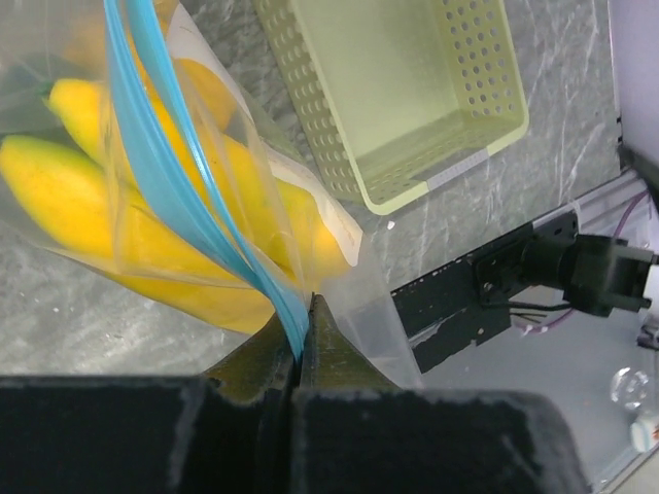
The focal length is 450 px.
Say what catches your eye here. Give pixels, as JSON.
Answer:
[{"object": "teal-blue zipper", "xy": [169, 185]}]

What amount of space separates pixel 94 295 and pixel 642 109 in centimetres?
77.5

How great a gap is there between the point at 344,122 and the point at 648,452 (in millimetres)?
899

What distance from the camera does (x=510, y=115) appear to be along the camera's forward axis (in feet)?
1.498

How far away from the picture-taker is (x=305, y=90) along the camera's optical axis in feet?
1.249

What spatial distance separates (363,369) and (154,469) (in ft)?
0.185

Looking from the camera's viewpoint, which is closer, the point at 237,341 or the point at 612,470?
the point at 237,341

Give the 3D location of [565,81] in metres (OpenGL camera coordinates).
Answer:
(0.315, 0.220, -0.591)

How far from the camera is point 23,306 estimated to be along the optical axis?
0.336m

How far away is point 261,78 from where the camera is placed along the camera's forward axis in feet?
1.306

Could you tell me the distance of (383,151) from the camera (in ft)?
1.536

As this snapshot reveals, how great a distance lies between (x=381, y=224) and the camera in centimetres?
48.1

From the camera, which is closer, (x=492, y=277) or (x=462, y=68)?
(x=462, y=68)

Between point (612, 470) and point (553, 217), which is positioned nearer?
point (553, 217)

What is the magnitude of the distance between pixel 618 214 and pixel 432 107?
1.317 feet

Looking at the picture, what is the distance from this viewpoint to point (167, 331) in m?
0.391

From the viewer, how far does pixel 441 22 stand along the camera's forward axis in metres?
0.469

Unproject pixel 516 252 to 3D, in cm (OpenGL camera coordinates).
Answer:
(24.1, -0.7, -57.3)
